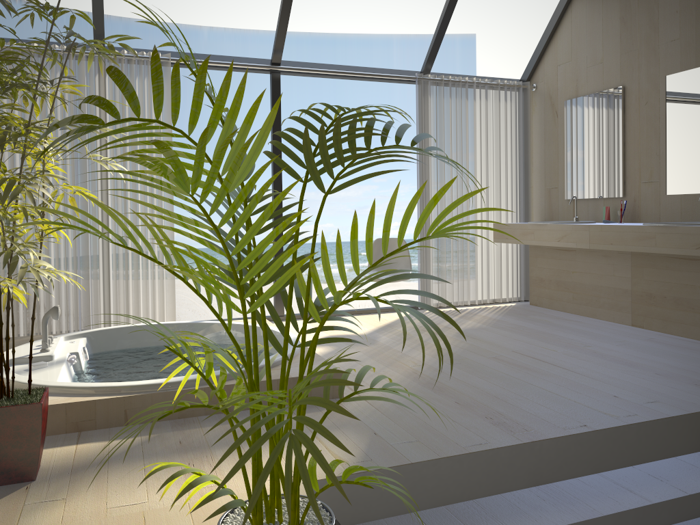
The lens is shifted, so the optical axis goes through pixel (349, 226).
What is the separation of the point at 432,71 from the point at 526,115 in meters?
10.5

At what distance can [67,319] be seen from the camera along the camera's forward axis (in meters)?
4.32

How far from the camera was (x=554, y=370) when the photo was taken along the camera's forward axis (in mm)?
3329

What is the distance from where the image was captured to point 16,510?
71.3 inches

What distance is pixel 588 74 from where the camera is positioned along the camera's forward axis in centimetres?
509

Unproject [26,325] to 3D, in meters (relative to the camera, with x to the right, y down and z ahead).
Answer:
(-2.27, 0.70, 4.24)

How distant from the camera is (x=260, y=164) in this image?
15.2 meters

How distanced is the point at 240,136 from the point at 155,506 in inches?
51.4

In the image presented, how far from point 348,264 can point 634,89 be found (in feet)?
37.5

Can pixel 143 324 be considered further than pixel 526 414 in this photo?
Yes

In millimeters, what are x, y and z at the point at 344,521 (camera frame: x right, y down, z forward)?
(-19, 984, 2019)

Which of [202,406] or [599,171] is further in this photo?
[599,171]

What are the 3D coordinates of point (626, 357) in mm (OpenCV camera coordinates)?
(1645, 779, 3601)

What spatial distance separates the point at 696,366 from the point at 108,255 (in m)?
3.87

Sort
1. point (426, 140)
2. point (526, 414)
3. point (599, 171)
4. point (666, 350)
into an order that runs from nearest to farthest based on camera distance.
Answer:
point (526, 414)
point (666, 350)
point (599, 171)
point (426, 140)

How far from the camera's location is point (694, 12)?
13.6 feet

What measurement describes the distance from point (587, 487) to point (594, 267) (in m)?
2.90

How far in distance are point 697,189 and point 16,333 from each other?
4.84 m

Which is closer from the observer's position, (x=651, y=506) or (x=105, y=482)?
(x=105, y=482)

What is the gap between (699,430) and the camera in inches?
103

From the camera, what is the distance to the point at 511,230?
5264 mm

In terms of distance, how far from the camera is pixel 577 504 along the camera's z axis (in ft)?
7.05

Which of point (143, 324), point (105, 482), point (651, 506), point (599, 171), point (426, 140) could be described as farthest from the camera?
point (426, 140)
